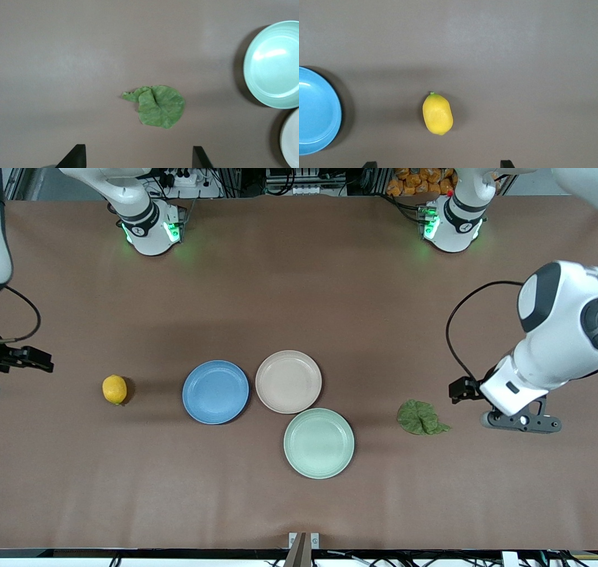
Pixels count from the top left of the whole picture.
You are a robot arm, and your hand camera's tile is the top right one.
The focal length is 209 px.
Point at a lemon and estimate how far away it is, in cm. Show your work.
Position in the image: (437, 114)
Edges: (431, 92), (443, 134)
Size in the image = √((443 - 431)² + (134 - 92)²) = 44 px
Real size ≈ 9.4 cm
Depth = focal length · real size / size in the image = 209 · 9.4 / 44 = 44.7 cm
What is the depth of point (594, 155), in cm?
50.0
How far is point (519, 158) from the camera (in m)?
0.498
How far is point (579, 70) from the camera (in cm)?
46.6
